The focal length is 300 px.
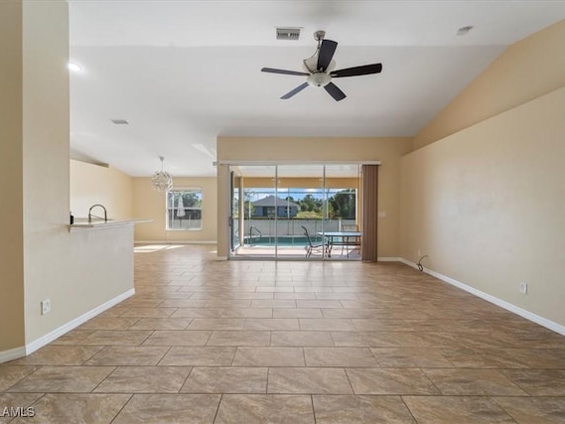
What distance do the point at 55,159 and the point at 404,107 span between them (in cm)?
571

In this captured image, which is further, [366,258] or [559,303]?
[366,258]

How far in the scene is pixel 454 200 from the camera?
200 inches

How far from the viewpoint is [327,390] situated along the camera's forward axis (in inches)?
81.4

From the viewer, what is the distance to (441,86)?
522cm

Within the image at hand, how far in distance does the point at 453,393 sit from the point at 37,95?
418 cm

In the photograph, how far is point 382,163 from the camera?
7.20 metres

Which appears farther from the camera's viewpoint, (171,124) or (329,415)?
(171,124)

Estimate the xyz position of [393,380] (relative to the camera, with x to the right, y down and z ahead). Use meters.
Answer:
(0.82, 1.24, 2.20)

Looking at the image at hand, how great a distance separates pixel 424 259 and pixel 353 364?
172 inches

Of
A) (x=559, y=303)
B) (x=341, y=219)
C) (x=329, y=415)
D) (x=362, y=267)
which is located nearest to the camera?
(x=329, y=415)

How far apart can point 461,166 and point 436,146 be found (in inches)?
35.3

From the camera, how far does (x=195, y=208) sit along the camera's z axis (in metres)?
11.1

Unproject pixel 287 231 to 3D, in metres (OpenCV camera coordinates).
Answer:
(0.13, 0.51, 7.77)

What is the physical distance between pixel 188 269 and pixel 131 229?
2090mm

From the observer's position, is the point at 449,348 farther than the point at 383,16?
No

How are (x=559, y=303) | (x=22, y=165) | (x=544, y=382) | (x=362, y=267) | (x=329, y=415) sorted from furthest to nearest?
(x=362, y=267), (x=559, y=303), (x=22, y=165), (x=544, y=382), (x=329, y=415)

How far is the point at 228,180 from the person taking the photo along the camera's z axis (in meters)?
7.18

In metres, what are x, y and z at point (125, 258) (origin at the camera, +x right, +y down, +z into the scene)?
(-2.21, 0.66, 4.23)

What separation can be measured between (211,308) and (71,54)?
420 centimetres

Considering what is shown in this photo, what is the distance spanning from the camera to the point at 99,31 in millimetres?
3831

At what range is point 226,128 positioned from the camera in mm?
6803

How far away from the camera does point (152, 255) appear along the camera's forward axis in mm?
8165
